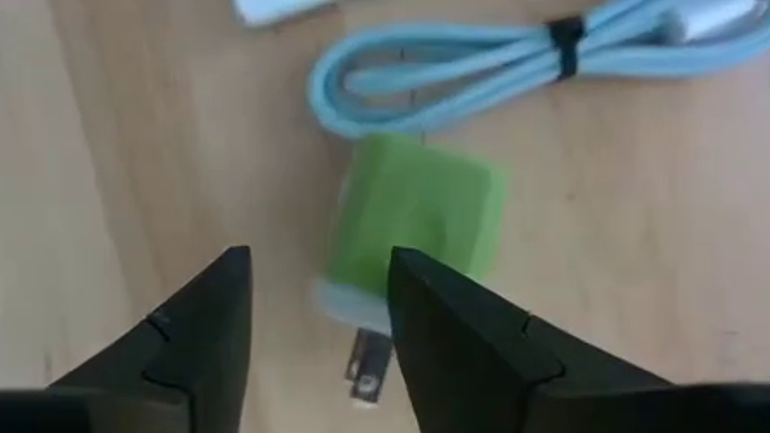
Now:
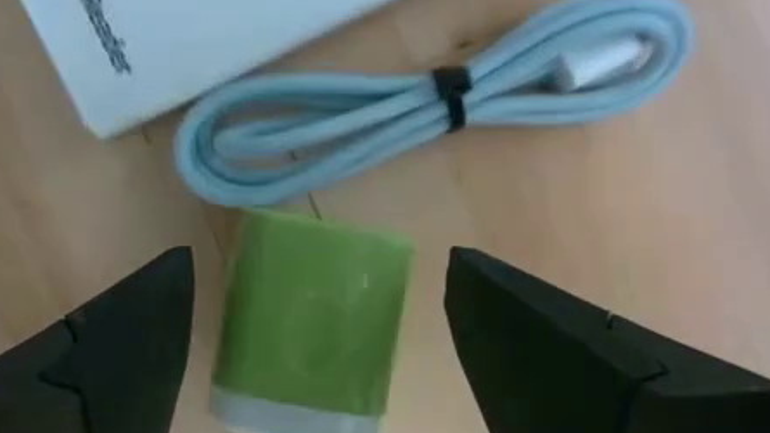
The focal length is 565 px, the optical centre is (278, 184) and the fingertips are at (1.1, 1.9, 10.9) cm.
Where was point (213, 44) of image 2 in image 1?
out of view
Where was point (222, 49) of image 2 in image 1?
out of view
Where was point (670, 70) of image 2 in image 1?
out of view
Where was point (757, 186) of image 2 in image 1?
out of view
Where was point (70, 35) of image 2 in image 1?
out of view
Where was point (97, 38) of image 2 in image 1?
out of view
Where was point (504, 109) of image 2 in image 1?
[616, 60]
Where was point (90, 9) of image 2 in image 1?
out of view
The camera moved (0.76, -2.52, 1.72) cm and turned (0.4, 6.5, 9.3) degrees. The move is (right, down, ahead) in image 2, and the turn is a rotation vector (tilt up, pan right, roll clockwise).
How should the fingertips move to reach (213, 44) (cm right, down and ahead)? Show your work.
Match in image 1: out of view, so can't triangulate
Depth ≈ 11.0 cm
Right of the camera = (x - centre x) × depth / focal length = (213 - 278) × 11.0 / 565 = -1.3 cm
Down from the camera = (y - centre y) × depth / focal length = (44 - 184) × 11.0 / 565 = -2.7 cm
Offset = (right, down, depth) - fingertips = (-1.3, -2.7, 11.0) - (1.1, 1.9, 10.9) = (-2.4, -4.6, 0.1) cm
Would closing now pinch that exact spot? no
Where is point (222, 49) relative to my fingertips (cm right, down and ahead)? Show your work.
Match in image 1: out of view, so can't triangulate
Depth ≈ 11.1 cm
Right of the camera = (x - centre x) × depth / focal length = (222 - 278) × 11.1 / 565 = -1.1 cm
Down from the camera = (y - centre y) × depth / focal length = (49 - 184) × 11.1 / 565 = -2.7 cm
Offset = (right, down, depth) - fingertips = (-1.1, -2.7, 11.1) - (1.1, 1.9, 10.9) = (-2.2, -4.6, 0.2) cm
Would closing now pinch that exact spot? no
